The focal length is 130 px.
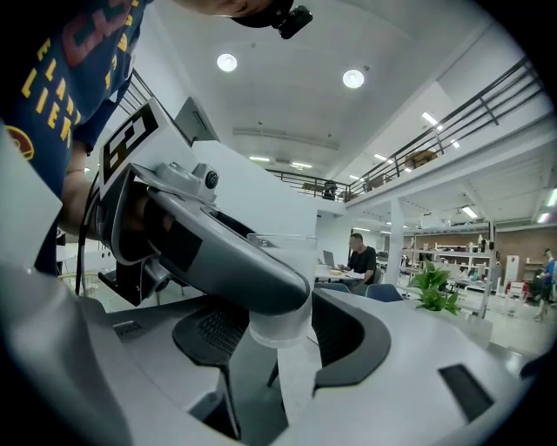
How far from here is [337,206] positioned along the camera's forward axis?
193.26 inches

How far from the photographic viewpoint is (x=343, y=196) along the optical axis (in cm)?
522.1

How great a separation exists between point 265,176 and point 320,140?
4.38m

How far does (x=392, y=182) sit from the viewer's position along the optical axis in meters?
2.56

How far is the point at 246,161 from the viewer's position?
3.17 m

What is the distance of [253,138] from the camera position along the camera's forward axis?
5.88 m

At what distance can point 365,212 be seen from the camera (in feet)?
16.33

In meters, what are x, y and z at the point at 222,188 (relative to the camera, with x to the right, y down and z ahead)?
(-1.428, -0.868, 3.103)

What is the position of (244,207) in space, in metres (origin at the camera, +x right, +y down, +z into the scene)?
(-0.846, -0.370, 3.103)

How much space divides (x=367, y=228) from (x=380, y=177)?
4.12 m

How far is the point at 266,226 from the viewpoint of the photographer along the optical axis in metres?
3.14

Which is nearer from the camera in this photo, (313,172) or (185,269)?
(185,269)

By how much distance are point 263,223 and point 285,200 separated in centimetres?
79.8

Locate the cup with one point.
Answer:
(292, 262)

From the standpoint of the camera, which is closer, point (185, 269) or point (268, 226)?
point (185, 269)

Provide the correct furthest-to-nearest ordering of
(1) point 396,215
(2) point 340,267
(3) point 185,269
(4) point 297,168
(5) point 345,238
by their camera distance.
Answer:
1. (4) point 297,168
2. (5) point 345,238
3. (1) point 396,215
4. (2) point 340,267
5. (3) point 185,269

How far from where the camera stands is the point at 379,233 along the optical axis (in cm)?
713.8

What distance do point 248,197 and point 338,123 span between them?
495.8cm
